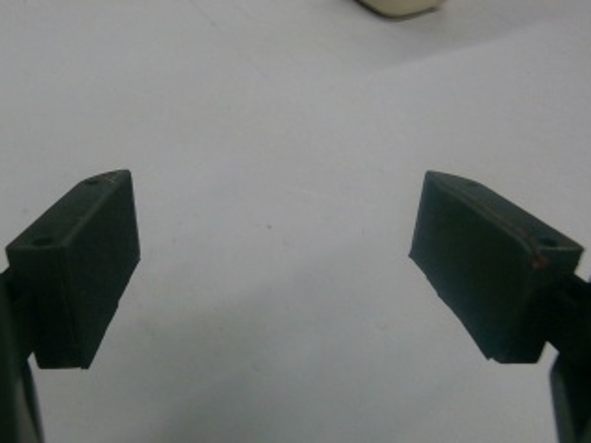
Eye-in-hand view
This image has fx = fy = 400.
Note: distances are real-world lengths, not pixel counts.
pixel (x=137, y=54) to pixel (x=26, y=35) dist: 71 millimetres
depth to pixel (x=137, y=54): 243 millimetres
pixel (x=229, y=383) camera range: 137 millimetres
